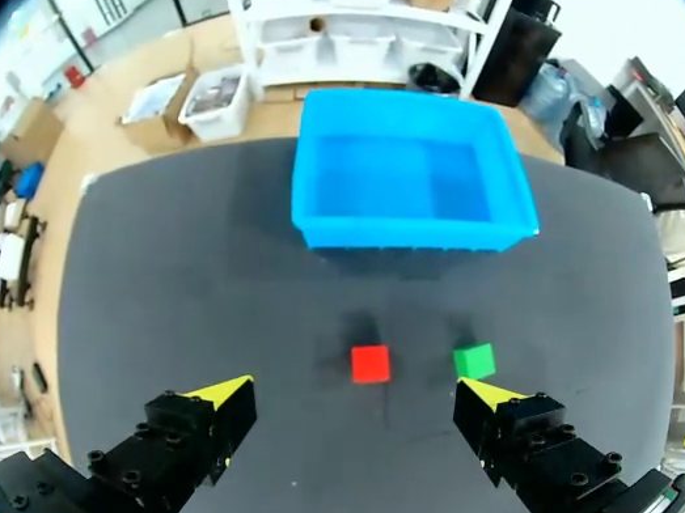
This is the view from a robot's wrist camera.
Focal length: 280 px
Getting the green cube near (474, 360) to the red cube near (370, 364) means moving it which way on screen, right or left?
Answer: left
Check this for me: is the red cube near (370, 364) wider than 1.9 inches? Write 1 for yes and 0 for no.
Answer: 0
